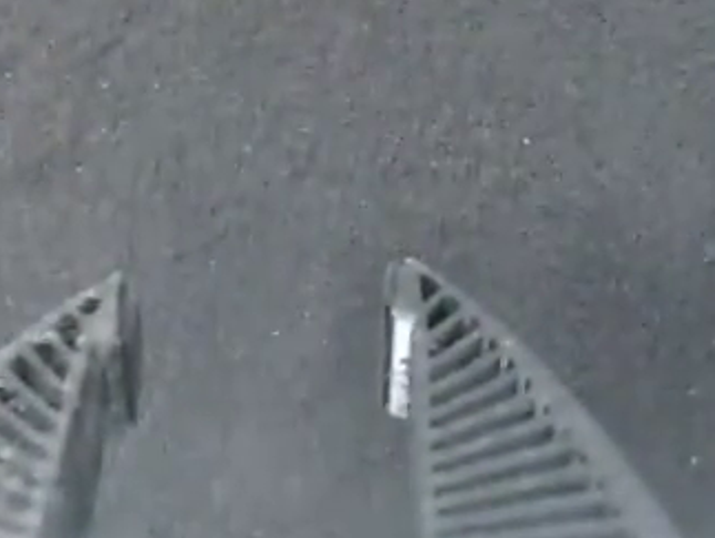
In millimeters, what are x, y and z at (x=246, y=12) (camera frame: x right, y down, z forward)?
(-22, -52, 198)

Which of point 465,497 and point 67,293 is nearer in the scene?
point 465,497

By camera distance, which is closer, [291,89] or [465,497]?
[465,497]

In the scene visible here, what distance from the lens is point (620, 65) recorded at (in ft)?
0.655

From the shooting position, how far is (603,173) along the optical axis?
196 millimetres

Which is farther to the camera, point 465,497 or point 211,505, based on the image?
point 211,505

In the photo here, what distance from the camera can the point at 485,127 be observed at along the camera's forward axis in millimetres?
196

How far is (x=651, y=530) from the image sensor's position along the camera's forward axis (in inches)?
3.93

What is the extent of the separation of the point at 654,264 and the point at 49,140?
0.382 feet

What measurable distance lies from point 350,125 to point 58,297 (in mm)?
65

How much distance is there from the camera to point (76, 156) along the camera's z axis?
0.626ft

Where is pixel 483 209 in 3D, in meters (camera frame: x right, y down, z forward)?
(0.024, -0.011, 0.193)

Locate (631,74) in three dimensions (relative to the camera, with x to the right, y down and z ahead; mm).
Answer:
(53, -38, 199)

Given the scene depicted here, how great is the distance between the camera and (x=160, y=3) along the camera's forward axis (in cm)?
19.8

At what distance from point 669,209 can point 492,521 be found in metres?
0.109

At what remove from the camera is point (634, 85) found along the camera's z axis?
0.653 ft

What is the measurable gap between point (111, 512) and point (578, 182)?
4.14 inches

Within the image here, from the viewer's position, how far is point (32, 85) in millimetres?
193

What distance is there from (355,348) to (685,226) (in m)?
0.065

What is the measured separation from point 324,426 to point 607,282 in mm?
58

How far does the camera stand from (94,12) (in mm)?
196
